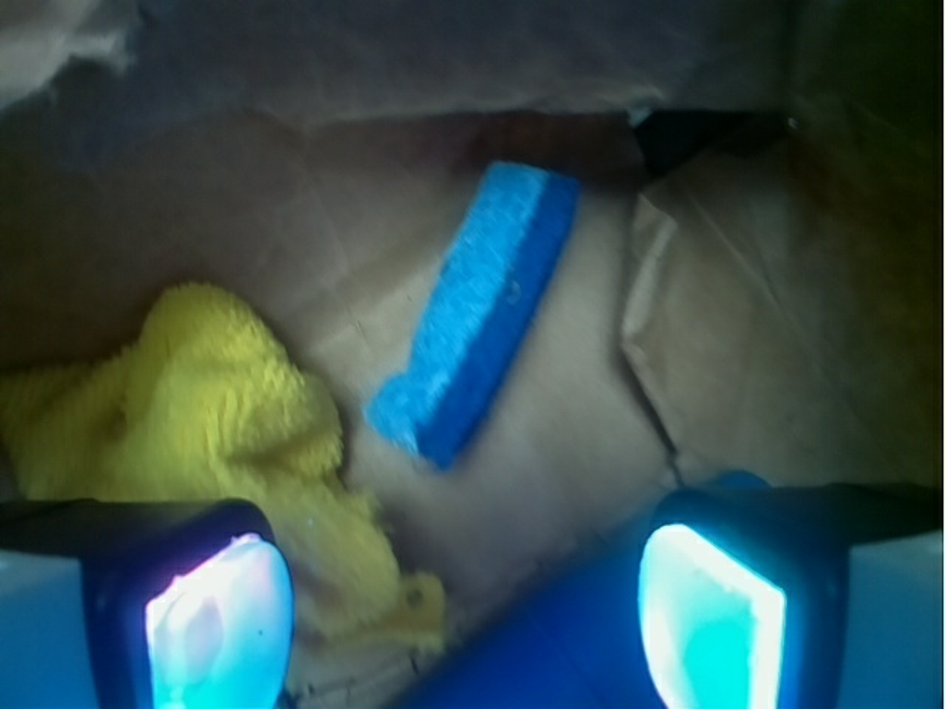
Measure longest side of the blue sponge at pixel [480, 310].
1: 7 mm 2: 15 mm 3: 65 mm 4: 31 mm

3

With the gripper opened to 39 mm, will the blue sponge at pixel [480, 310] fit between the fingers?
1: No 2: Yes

2

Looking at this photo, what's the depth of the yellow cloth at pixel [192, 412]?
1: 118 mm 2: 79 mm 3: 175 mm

2

